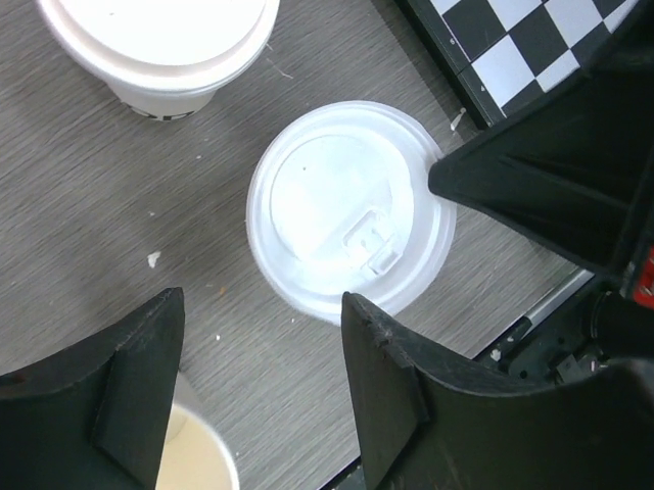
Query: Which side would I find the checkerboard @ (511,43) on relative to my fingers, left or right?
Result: right
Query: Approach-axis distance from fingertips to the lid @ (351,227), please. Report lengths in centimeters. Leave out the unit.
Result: 5.0
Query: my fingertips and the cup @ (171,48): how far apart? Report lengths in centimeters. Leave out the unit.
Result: 9.3
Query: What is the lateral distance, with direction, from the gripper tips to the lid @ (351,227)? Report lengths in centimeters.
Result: right by 3.9
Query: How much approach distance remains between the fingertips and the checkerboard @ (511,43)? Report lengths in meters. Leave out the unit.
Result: 0.212
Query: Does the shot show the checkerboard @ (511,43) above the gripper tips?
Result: yes
